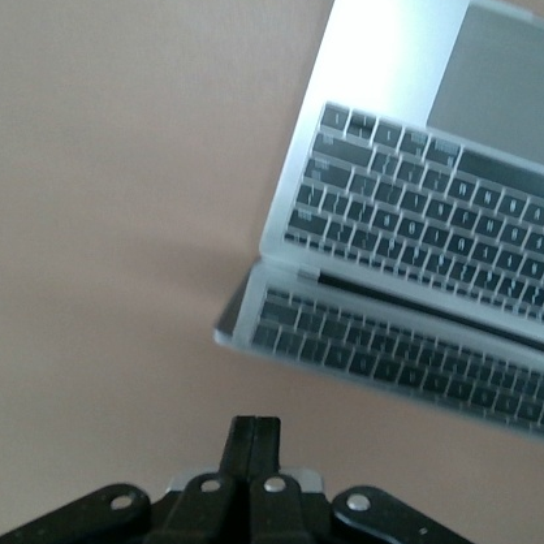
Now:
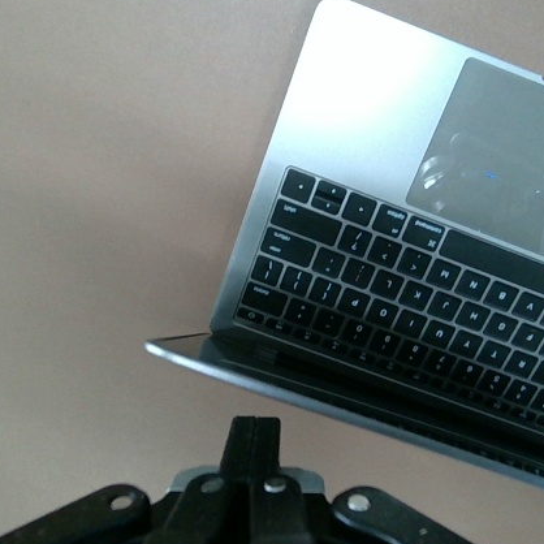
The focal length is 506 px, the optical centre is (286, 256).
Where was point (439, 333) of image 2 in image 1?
[461, 244]
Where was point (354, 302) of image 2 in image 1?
[386, 219]
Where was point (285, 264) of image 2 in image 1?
[325, 189]
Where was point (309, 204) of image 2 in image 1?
[344, 132]
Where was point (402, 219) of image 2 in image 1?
[424, 141]
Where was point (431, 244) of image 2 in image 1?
[450, 161]
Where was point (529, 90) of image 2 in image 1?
[522, 25]
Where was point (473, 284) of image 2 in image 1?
[487, 196]
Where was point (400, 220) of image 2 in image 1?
[422, 142]
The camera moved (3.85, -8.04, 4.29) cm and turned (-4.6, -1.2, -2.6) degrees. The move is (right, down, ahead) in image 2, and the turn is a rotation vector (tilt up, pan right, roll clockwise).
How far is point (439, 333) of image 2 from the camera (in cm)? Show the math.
Match in image 1: (461, 244)
Lens distortion: small
Without the rotation = (461, 244) rotated by (4.6, 1.2, 2.6) degrees = (475, 211)
Shift in y = 211 - 333 = -122 px
Pixels from centre = 211 - 256 = -45 px
Depth = (focal length · move down - pixels from centre · move ahead) / shift = (506 · (-8.04) - (-45) · 4.29) / (-122) = (-4068.24 - (-193.05)) / (-122) = -3875.19 / (-122) = 31.8 cm
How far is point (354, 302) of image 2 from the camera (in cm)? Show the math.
Match in image 1: (386, 219)
Lens distortion: small
Without the rotation = (386, 219) rotated by (4.6, 1.2, 2.6) degrees = (401, 182)
Shift in y = 182 - 302 = -120 px
Pixels from centre = 182 - 256 = -74 px
Depth = (focal length · move down - pixels from centre · move ahead) / shift = (506 · (-8.04) - (-74) · 4.29) / (-120) = (-4068.24 - (-317.46)) / (-120) = -3750.78 / (-120) = 31.3 cm
